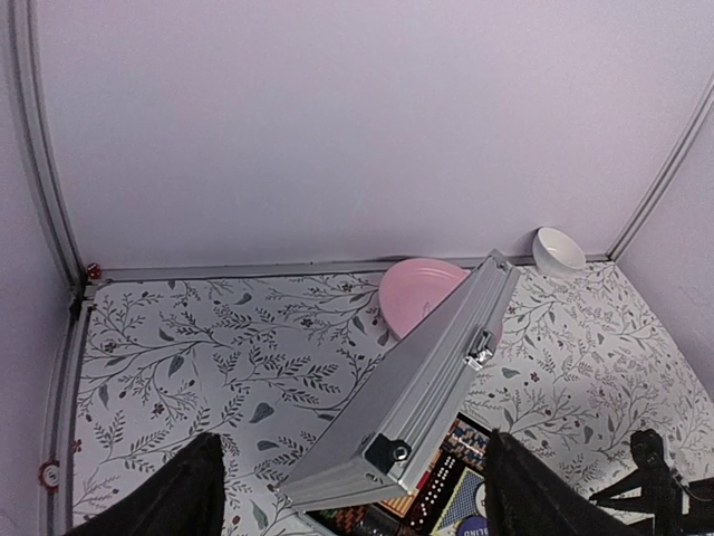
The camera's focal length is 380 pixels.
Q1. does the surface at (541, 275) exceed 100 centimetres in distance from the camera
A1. No.

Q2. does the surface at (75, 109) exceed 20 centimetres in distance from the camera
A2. Yes.

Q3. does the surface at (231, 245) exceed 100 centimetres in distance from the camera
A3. No.

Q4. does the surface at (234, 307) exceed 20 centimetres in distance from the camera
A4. Yes.

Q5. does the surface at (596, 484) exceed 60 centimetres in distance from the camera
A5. No.

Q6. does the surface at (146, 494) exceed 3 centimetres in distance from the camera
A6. Yes.

